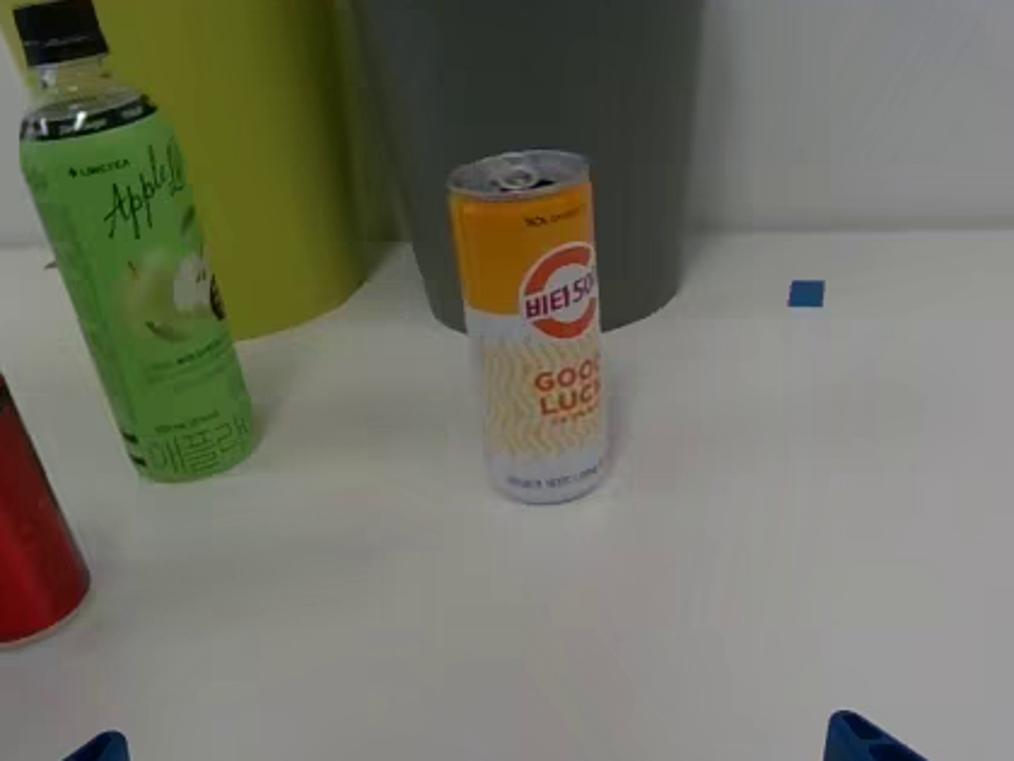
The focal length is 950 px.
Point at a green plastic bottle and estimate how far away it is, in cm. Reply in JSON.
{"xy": [138, 279], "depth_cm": 39.6}
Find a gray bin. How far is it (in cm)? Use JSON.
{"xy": [556, 18], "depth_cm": 43.0}
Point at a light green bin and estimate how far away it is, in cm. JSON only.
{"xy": [216, 66], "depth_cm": 49.5}
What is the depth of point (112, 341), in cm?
41.0
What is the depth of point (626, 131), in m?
0.474
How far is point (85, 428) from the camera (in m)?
0.512
